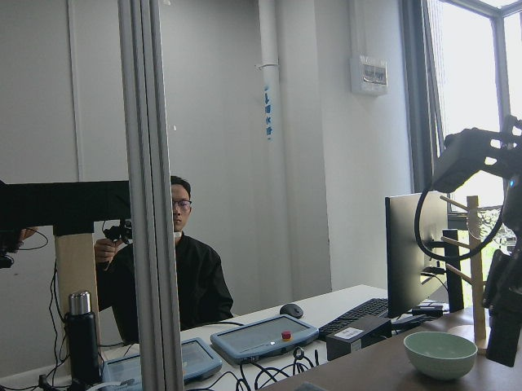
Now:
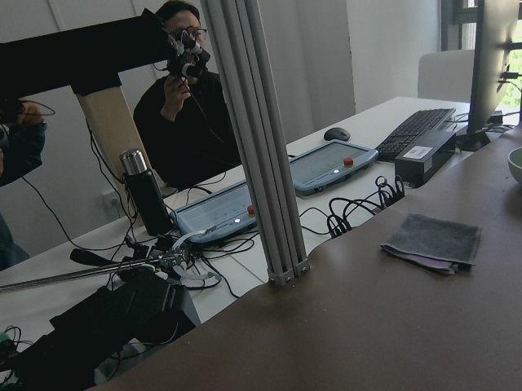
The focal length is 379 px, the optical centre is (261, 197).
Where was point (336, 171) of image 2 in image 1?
[272, 343]
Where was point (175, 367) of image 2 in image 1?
out of view
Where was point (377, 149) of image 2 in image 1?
[320, 328]
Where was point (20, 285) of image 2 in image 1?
out of view
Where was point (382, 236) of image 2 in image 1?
out of view
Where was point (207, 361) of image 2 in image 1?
out of view
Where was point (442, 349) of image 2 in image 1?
out of view
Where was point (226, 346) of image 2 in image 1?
out of view
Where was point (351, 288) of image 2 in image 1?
out of view
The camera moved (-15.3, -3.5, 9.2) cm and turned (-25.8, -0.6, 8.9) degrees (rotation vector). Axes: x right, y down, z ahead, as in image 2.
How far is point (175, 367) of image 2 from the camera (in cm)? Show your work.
In image 1: out of view, so can't triangulate
Depth by eye ≈ 54.5 cm
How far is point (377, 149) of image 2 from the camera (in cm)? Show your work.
In image 1: (320, 328)
Lens distortion: small
Without the rotation = (320, 328) rotated by (25.8, 0.6, -8.9) degrees = (327, 143)
Shift in x = 327 − 377 = -50 px
Pixels from centre = 327 − 261 = 66 px
Depth = (focal length × move right − pixels from centre × move ahead) / shift = (379 × (-15.3) − 66 × 9.2) / (-50) = (-5798.7 − 607.2) / (-50) = -6405.9 / (-50) = 128.1 cm
